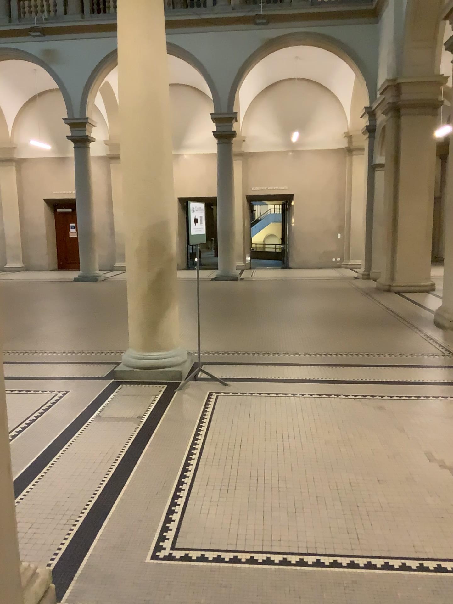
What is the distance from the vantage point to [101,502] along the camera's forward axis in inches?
113

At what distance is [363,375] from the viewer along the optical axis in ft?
16.4

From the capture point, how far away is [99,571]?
2.31m

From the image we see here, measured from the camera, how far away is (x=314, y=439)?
12.1 feet

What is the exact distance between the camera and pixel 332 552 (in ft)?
7.91

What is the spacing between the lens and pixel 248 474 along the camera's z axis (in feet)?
10.5

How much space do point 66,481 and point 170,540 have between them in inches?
36.5

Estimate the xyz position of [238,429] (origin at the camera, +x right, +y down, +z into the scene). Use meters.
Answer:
(0.10, 1.04, 3.89)

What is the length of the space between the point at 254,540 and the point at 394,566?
0.66 meters

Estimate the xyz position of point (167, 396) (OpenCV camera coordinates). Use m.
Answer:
(-0.54, 0.94, 4.66)

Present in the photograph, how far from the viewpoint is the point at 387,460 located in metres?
3.34

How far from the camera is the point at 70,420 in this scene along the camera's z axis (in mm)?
4074

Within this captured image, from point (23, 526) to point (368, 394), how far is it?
3.08m

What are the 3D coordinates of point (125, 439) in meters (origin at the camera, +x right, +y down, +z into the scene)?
(-0.75, 1.07, 3.73)

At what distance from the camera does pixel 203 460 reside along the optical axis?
3.39 metres
